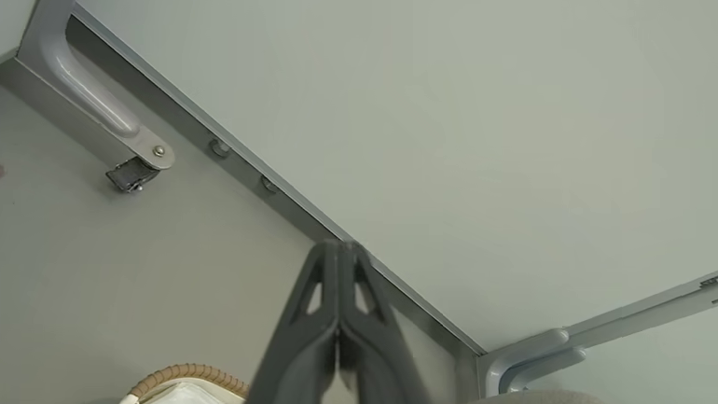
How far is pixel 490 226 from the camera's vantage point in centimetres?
72.7

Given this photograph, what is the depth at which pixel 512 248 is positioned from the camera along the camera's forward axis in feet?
2.46

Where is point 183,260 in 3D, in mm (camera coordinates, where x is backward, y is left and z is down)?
(-598, 238, 80)

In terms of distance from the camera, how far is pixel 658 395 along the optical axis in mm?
935

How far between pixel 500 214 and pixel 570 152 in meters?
0.13

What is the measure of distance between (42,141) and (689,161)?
833 mm

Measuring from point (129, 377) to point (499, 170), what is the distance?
0.55m

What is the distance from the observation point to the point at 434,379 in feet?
2.89

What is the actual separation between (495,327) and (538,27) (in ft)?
1.82

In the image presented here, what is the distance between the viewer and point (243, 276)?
2.171 ft

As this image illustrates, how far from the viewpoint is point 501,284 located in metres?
0.80

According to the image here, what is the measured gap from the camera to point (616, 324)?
0.83 m

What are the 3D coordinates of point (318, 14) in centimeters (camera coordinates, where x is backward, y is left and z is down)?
(-55.9, 4.9, -22.6)

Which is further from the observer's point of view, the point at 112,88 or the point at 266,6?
the point at 112,88

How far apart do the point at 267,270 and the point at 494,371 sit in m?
0.52

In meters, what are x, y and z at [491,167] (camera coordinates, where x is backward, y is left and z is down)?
(-0.663, -0.189, -0.048)

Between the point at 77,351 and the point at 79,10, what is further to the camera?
the point at 79,10

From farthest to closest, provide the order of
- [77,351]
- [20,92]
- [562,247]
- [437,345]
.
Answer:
[437,345], [562,247], [20,92], [77,351]

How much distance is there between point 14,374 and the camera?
0.39 metres

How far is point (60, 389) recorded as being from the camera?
16.27 inches

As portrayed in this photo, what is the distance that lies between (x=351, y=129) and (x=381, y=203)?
0.14m

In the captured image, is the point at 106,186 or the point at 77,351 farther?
the point at 106,186

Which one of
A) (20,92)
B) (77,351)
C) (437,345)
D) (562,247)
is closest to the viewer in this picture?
(77,351)
